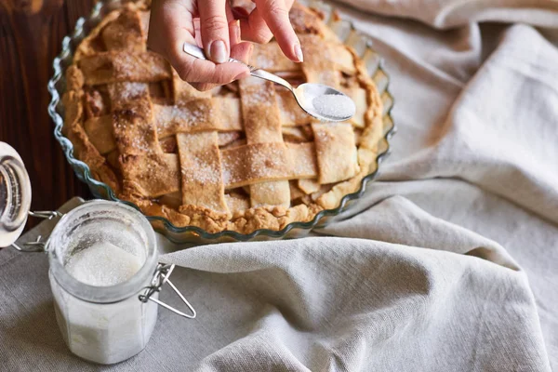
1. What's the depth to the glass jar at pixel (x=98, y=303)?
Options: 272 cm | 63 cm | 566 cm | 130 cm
63 cm
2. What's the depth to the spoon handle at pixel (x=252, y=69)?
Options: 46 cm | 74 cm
74 cm
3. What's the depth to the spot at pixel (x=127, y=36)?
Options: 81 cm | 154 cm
81 cm
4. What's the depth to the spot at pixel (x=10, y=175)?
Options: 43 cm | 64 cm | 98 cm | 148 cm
64 cm
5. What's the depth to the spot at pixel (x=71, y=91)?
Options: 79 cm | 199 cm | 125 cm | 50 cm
79 cm
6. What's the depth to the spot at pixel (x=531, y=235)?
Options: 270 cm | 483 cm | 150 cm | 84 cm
84 cm
